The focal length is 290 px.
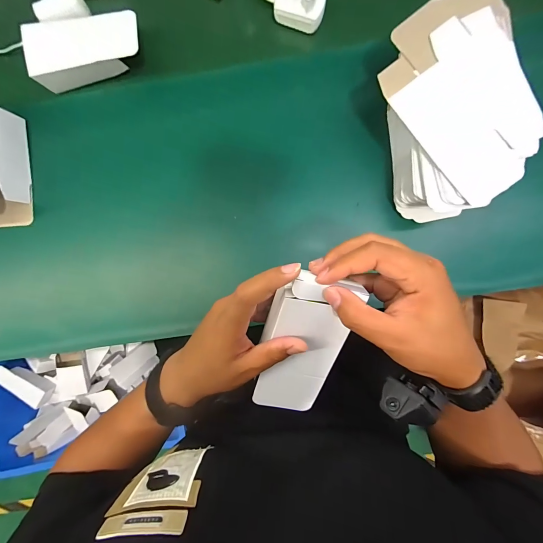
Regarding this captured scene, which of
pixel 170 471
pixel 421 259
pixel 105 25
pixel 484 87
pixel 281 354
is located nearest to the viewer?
pixel 421 259

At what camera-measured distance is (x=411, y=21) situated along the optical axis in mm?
300

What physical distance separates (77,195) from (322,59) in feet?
1.266

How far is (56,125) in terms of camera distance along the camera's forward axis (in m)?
0.399

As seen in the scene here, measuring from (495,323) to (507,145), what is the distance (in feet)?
2.195

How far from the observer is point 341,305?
211mm

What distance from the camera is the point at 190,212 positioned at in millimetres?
431

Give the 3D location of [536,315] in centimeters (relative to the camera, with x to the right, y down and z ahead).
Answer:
(76.5, 12.8, 83.4)

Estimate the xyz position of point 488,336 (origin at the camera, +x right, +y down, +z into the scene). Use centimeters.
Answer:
(58.7, 17.5, 78.2)

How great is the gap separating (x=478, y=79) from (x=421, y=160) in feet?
0.296

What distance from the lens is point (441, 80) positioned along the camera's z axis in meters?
0.293

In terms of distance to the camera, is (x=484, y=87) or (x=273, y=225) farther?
(x=273, y=225)

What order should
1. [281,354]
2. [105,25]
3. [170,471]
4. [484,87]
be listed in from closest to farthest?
[281,354] < [170,471] < [484,87] < [105,25]

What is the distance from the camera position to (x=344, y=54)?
1.242 feet

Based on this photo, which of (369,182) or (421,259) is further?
(369,182)

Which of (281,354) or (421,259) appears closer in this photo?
(421,259)

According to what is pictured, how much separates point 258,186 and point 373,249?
0.273 meters

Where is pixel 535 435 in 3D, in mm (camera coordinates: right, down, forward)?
(709, 440, 777)

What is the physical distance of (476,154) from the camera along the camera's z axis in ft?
0.961

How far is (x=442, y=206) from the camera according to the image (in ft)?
0.982

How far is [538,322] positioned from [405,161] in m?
0.787

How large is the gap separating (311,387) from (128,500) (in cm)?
17.7

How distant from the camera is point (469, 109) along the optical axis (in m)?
0.292
